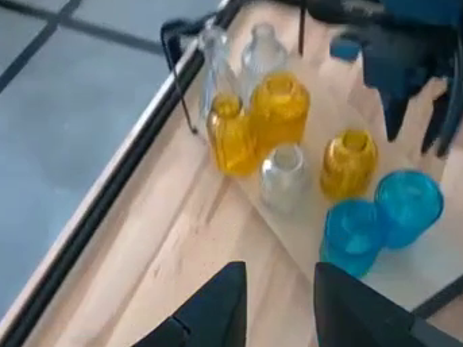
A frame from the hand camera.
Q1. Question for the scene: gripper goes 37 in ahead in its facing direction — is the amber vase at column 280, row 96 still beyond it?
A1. No

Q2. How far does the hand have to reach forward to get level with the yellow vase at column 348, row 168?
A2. 14.9 in

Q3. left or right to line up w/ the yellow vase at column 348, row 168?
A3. Right

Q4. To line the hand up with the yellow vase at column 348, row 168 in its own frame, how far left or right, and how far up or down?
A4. Right 4.1 in / down 2.8 in

